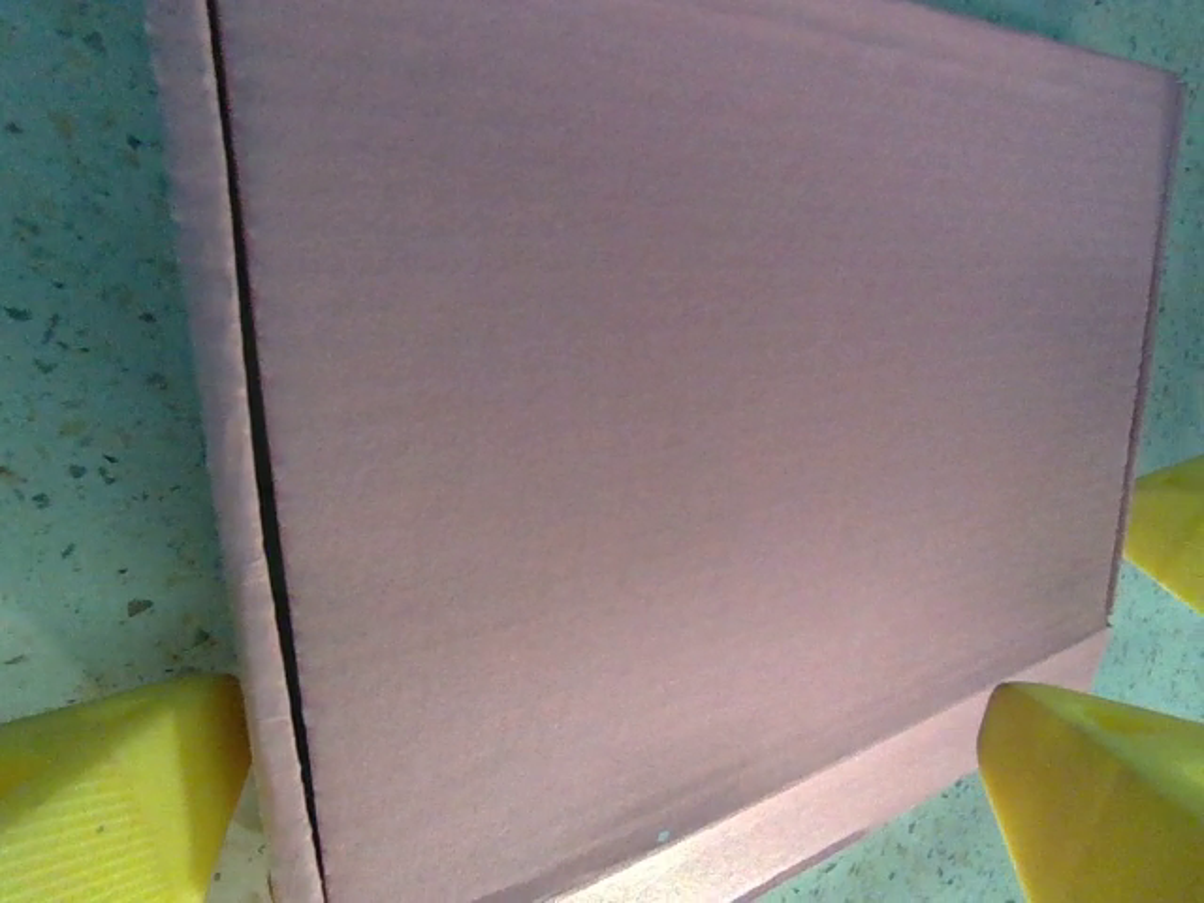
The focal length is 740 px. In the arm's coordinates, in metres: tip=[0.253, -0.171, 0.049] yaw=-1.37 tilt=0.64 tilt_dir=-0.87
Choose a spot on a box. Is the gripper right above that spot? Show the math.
Box: pixel (674, 356)
Going straight down, the gripper lands at: (568, 683)
Error right in the image ≈ 0.017 m
Error up in the image ≈ 0.044 m
Image right, in the arm's axes = (cos(yaw), sin(yaw)) = (cos(-1.37), sin(-1.37)) = (0.199, -0.980)
Image up, in the arm's axes = (-sin(yaw), cos(yaw)) = (0.980, 0.199)
Move = error right · image right + error up · image up = 0.017 · (0.199, -0.980) + 0.044 · (0.980, 0.199) = (0.047, -0.008) m
New position = tip + move = (0.253, -0.171) + (0.047, -0.008) = (0.300, -0.179) m
Distance to move = √(0.047² + (-0.008)²) = 0.048 m
Lined up (within 0.02 m)? 0.048 ≥ 0.02, so no
